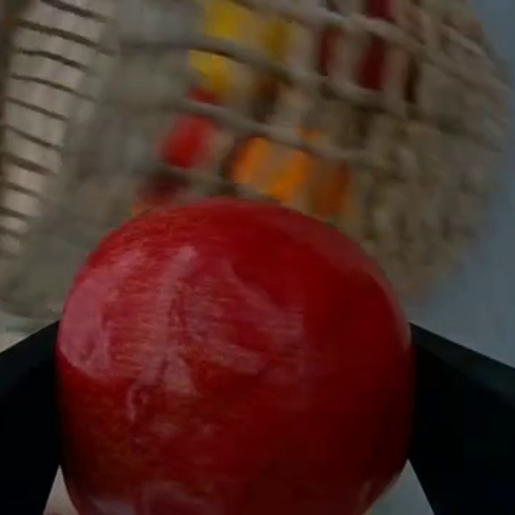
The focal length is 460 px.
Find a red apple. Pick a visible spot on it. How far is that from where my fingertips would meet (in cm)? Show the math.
Where the fingertips would meet: at (235, 342), depth ≈ 11.0 cm
Red apple: at (235, 348), depth ≈ 7.6 cm
Ahead = object depth − fingertip depth = 7.6 − 11.0 = -3.4 cm
Right of the fingertips ≈ -0.3 cm
Down from the fingertips ≈ -0.5 cm
Total distance = √(ahead² + right² + down²) = √((-3.4)² + (-0.3)² + (-0.5)²) = 3.4 cm
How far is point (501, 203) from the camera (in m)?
0.289
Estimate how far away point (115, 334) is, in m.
0.080
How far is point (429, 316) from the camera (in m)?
0.299
